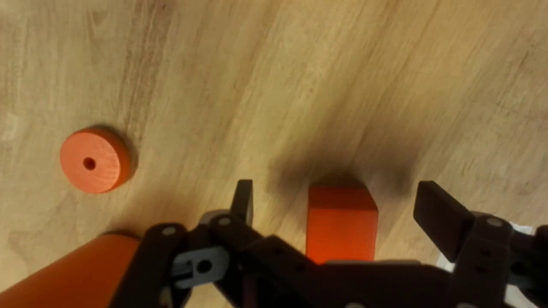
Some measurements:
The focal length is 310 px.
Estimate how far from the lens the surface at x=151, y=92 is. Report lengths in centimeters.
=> Somewhere near 17.0 centimeters.
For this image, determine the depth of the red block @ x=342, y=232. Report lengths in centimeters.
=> It's 15.0 centimeters away.
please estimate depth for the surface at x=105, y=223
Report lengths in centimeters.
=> Its depth is about 19.6 centimeters.
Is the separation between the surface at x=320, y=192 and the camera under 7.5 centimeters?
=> No
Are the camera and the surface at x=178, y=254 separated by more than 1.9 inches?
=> Yes
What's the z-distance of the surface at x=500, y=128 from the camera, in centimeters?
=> I'd say 15.6 centimeters.
